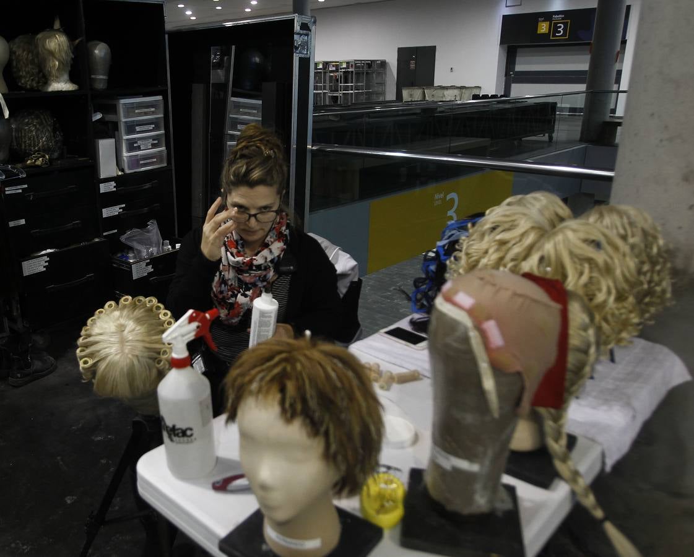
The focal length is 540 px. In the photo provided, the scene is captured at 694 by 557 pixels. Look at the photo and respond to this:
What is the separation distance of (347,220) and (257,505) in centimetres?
283

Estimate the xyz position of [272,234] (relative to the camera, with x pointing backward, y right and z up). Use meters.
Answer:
(-1.59, -0.22, 0.13)

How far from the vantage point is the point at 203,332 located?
3.01ft

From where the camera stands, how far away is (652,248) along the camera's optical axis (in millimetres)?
1088

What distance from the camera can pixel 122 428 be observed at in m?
2.30

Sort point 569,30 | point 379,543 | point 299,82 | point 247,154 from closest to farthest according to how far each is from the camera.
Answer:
point 379,543 → point 247,154 → point 299,82 → point 569,30

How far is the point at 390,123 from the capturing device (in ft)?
12.7

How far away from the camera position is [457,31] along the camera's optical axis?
12.2 metres

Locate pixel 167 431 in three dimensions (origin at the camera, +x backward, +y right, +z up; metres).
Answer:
(-0.85, -0.28, -0.24)

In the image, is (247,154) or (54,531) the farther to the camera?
(54,531)

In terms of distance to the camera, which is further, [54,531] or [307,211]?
[307,211]

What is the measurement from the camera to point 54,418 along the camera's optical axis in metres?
2.37

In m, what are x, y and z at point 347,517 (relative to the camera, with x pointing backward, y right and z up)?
(-0.76, 0.00, -0.33)

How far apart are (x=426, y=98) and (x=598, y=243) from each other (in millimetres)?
9854

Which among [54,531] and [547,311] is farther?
[54,531]

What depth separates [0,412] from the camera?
2.38m

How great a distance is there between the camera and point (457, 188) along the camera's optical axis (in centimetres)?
352

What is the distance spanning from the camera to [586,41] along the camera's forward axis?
10.9m

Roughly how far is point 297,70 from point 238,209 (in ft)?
4.50

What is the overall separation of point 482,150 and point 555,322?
4.42 m

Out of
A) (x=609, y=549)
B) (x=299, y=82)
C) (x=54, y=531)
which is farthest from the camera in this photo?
(x=299, y=82)

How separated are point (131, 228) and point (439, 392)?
309 cm

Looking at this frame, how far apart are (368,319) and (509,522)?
6.90 ft
